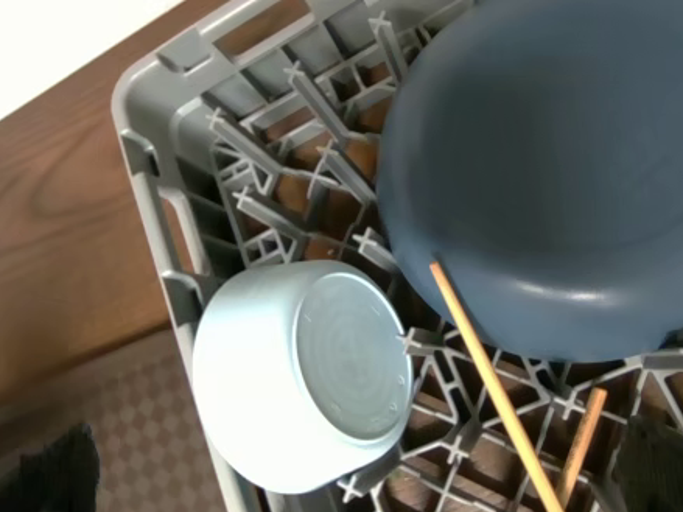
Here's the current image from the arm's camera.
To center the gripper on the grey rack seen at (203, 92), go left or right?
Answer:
Left.
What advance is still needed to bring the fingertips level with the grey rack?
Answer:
About 0.283 metres.
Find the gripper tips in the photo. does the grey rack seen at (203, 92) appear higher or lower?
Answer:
Higher.
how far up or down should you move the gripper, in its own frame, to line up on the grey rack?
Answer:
Up: 0.044 metres.
